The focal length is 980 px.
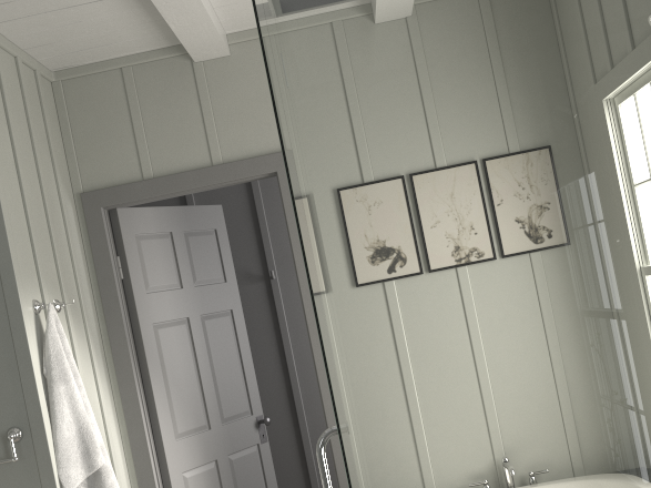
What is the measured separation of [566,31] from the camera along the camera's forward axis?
5.42ft

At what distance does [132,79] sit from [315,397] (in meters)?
2.23

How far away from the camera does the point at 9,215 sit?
3.64 m

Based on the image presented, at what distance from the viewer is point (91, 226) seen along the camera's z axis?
14.9 feet

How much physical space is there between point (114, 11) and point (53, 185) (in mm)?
822

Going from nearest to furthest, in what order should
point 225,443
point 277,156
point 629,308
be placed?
1. point 629,308
2. point 277,156
3. point 225,443

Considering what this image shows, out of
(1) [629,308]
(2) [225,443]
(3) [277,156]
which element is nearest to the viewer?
(1) [629,308]

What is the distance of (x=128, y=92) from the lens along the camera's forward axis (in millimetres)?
4599

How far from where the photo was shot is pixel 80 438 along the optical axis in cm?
361

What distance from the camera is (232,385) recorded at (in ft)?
16.6

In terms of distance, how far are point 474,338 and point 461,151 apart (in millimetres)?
313

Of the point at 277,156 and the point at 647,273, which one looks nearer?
the point at 647,273

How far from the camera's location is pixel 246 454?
5.05 meters

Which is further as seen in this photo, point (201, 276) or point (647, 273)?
point (201, 276)

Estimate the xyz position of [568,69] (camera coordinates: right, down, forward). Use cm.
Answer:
(40, -29, 165)

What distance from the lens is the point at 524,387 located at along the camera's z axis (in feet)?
5.32

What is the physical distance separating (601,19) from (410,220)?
46 centimetres

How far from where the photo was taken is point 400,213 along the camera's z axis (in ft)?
5.40

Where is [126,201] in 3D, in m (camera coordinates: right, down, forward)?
(-0.92, -0.20, 4.56)

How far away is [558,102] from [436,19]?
25 cm

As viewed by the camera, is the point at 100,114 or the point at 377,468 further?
the point at 100,114

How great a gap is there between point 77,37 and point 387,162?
9.49 feet

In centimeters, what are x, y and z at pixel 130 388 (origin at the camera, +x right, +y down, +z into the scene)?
(-91, 67, 451)
